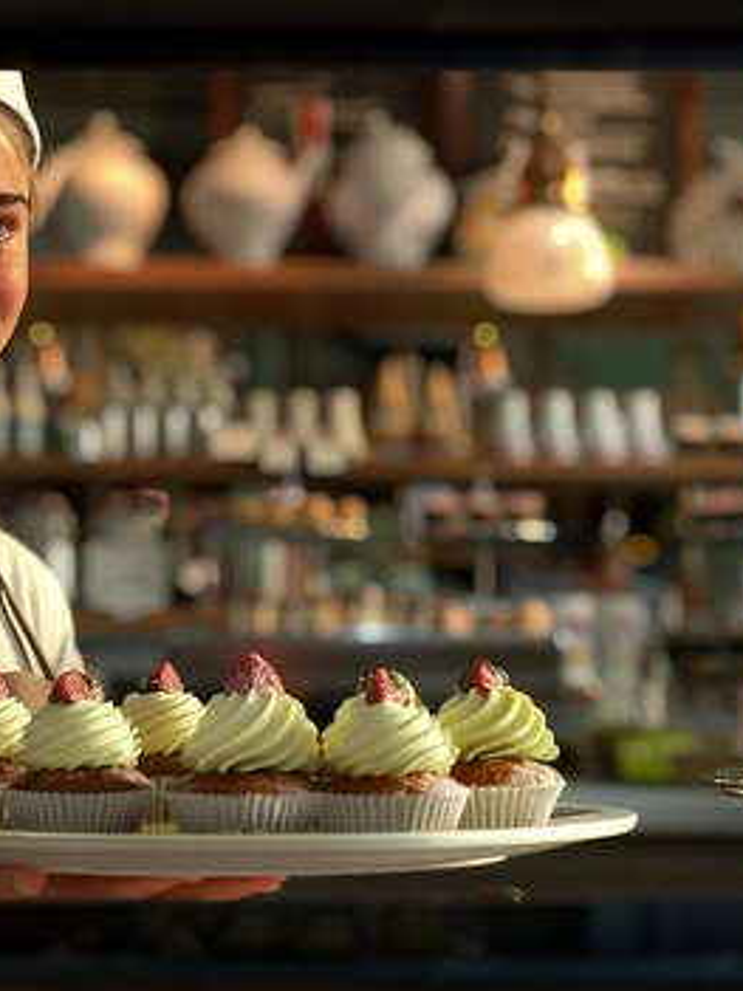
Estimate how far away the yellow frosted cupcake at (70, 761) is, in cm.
162.0
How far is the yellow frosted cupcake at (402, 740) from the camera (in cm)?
159.2
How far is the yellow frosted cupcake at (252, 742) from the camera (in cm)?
159.6
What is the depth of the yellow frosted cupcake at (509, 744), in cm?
174.7
